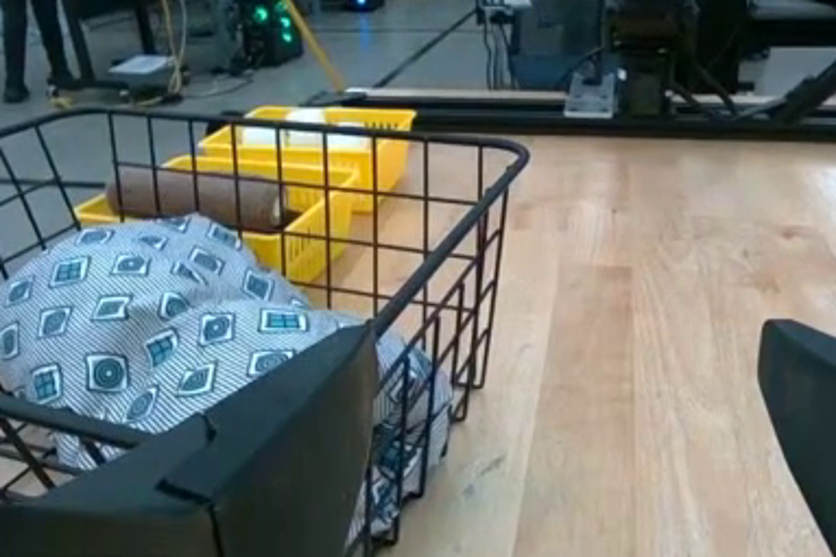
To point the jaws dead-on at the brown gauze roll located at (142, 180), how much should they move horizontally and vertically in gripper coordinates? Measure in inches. 10 in left, 3 in down.
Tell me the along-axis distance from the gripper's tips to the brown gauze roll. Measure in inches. 13 in.
